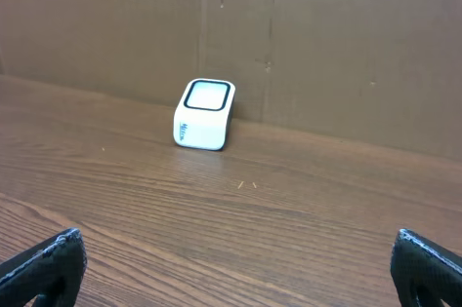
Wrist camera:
Distance from the claw tips to the white barcode scanner seen at [203, 113] is estimated at 44.0 cm.
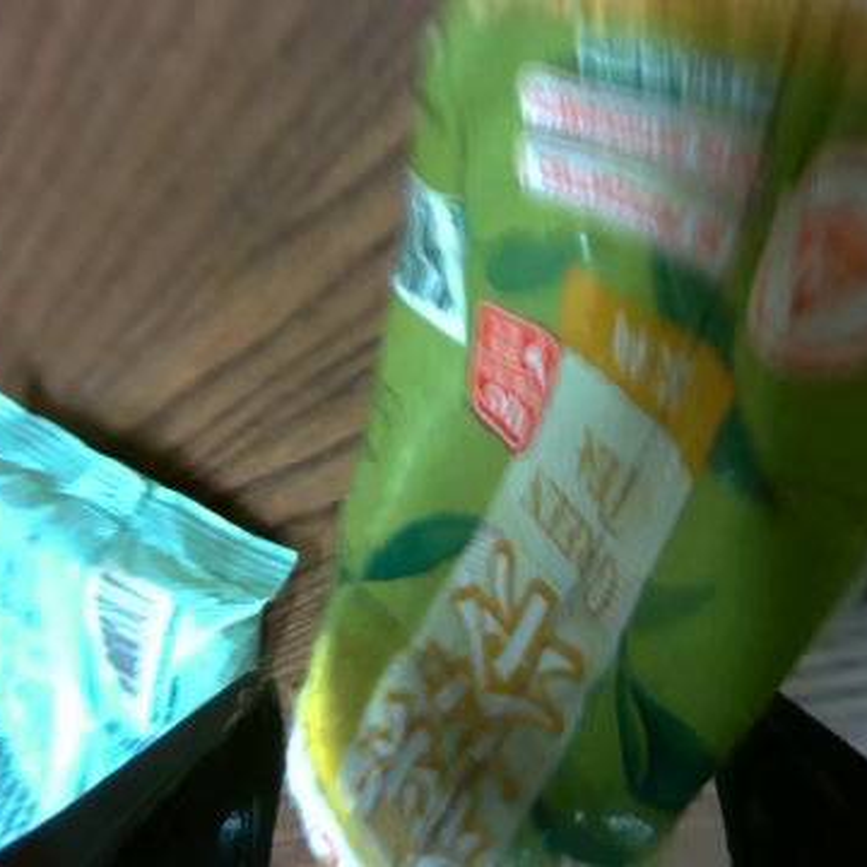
Distance from the claw tips to the pale blue packet seen at [104, 581] is estimated at 8.6 cm.
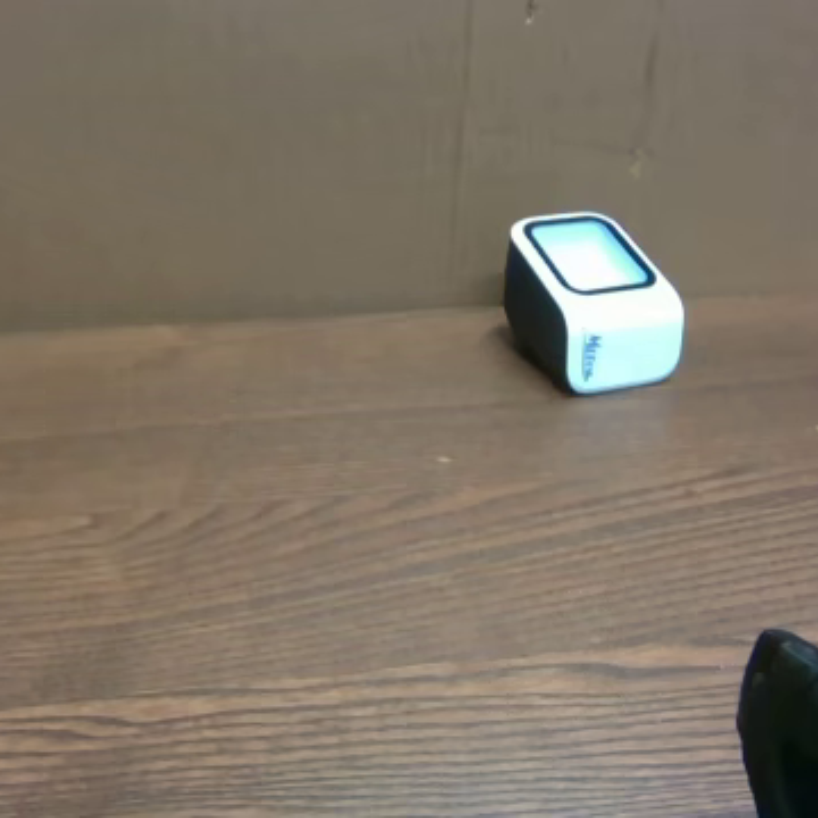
Distance from the claw tips to the white barcode scanner seen at [594, 305] is estimated at 43.3 cm.
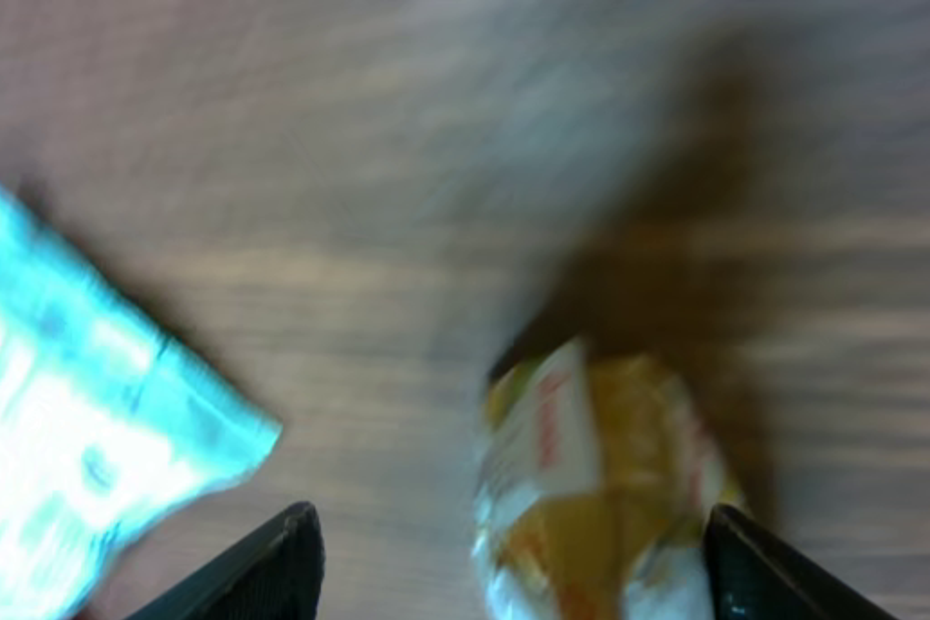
Distance from the claw tips to the pale blue packet seen at [94, 426] is estimated at 10.9 cm.
